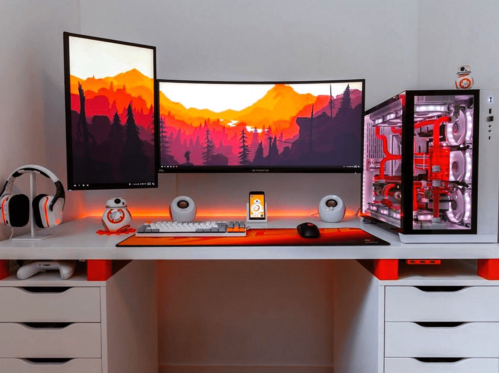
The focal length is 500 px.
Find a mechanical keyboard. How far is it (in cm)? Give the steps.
Location: (191, 228)
Opposite edges: (137, 230), (245, 228)
Size in pixels = √((245 − 137)² + (230 − 228)²) = 108 px
True size ≈ 33.6 cm
Depth = focal length × true size / size in pixels = 500 × 33.6 / 108 = 155.6 cm
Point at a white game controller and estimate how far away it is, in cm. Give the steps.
Location: (46, 266)
Opposite edges: (17, 271), (75, 266)
Size in pixels = √((75 − 17)² + (271 − 266)²) = 58 px
True size ≈ 16.7 cm
Depth = focal length × true size / size in pixels = 500 × 16.7 / 58 = 144.0 cm
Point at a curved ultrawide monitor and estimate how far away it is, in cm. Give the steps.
Location: (261, 126)
Opposite edges: (159, 126), (363, 126)
Size in pixels = 363 − 159 = 204 px
True size ≈ 75.9 cm
Depth = focal length × true size / size in pixels = 500 × 75.9 / 204 = 186.0 cm
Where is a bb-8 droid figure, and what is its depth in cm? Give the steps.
Location: (116, 215)
Opposite edges: (116, 197), (117, 232)
Size in pixels = √((117 − 116)² + (232 − 197)²) = 35 px
True size ≈ 11.2 cm
Depth = focal length × true size / size in pixels = 500 × 11.2 / 35 = 160.0 cm
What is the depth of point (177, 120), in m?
1.848
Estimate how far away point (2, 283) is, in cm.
140.3
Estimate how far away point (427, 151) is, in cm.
152.5
